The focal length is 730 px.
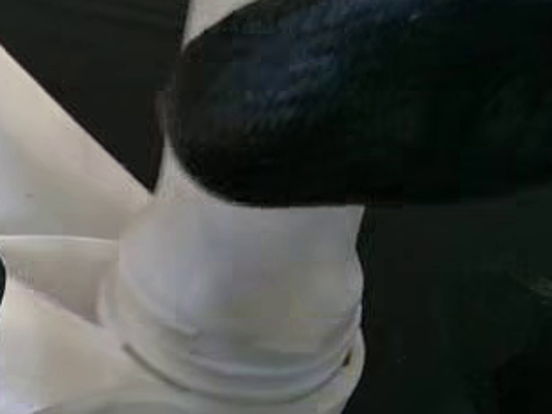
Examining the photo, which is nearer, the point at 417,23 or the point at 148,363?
the point at 417,23

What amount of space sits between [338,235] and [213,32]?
0.234 feet

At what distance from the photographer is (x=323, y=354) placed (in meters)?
0.138

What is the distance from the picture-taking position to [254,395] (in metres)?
0.137

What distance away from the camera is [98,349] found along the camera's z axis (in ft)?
0.441

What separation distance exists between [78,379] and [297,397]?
0.041 m

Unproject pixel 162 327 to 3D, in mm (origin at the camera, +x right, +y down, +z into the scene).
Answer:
(-21, 22, 132)

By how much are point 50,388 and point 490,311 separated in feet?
0.264

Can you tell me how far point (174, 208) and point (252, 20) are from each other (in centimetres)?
7.0

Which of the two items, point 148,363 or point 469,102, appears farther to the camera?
point 148,363

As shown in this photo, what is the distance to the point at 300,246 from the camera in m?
0.124

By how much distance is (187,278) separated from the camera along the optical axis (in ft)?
0.419

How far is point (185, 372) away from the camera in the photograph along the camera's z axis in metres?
0.134

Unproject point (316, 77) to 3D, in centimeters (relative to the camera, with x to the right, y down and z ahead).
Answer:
(0.3, -1.0, 5.6)

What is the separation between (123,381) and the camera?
0.135m

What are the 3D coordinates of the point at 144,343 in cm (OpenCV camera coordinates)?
(-2.5, 2.5, 13.4)

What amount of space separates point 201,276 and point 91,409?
0.114 ft

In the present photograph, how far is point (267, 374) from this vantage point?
0.135 metres

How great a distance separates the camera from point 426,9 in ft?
0.189

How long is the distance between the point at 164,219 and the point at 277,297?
24 mm
